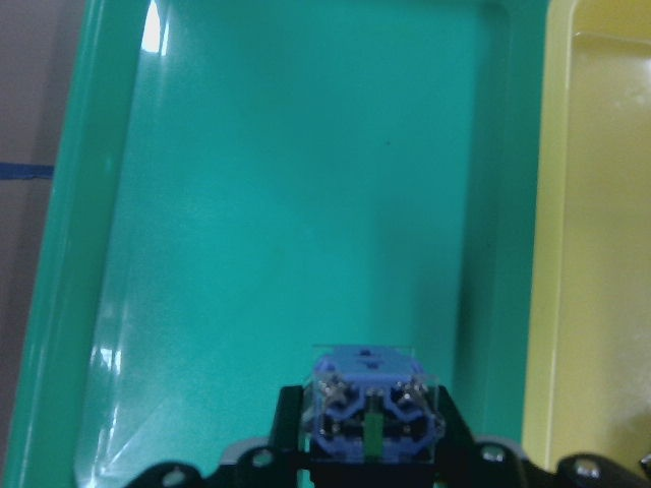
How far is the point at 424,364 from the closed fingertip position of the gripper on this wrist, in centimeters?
10.4

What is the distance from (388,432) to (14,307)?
21.5 cm

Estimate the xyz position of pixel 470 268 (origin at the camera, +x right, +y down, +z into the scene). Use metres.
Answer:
(0.079, 0.014, 0.261)

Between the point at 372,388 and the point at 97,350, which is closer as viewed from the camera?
the point at 372,388

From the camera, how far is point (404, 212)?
0.263 meters

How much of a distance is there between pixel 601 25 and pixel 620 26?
0.012 metres

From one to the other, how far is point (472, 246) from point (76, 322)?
0.211 meters

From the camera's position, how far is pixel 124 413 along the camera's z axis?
0.800ft

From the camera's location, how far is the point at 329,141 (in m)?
0.264

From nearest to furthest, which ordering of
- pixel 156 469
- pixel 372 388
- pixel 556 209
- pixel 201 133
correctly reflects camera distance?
pixel 156 469, pixel 372 388, pixel 556 209, pixel 201 133

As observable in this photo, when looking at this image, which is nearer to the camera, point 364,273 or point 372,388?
point 372,388

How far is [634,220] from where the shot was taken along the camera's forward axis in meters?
0.271

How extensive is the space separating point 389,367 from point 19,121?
0.790 ft

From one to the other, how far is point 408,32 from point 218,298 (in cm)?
18.5

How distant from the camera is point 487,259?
0.262 m

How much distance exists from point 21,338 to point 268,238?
0.450 feet

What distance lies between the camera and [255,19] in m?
0.268

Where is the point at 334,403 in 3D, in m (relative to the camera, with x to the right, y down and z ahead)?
(0.002, 0.044, 0.130)

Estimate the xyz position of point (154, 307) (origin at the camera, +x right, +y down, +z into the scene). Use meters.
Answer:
(-0.091, 0.033, 0.249)

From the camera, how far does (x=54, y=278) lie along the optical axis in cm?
22.5

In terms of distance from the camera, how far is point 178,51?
263mm

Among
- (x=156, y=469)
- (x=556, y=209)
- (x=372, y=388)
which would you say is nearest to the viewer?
(x=156, y=469)

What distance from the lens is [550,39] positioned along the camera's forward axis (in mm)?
245

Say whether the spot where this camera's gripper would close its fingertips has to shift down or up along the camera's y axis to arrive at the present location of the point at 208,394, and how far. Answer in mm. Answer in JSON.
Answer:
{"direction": "down", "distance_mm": 21}

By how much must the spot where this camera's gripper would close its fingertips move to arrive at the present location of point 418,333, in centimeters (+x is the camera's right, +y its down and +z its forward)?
(3.8, -0.9, 9.7)

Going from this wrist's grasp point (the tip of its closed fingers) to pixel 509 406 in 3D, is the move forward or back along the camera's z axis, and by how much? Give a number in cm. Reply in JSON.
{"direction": "forward", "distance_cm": 7.8}
